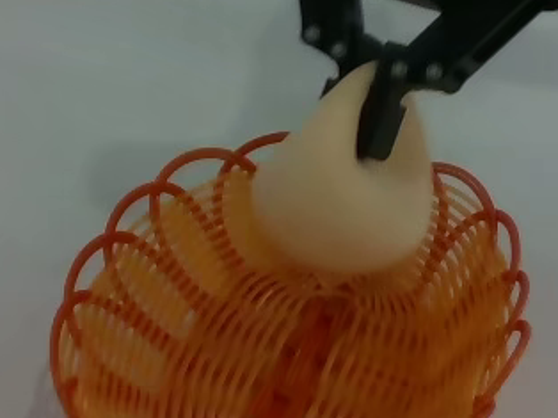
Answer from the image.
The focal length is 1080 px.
By my estimate, the spot at 274,342 is 14 in from the camera.
Seen from the camera, the spot at 2,169 lies at a depth of 18 in.
The distance between the lens and the spot at 77,299 is 12 in.
Out of the spot at 15,381 and the spot at 57,344, the one further from the camera is the spot at 15,381.
From the viewpoint of this photo, the spot at 29,395 is 14 in away.
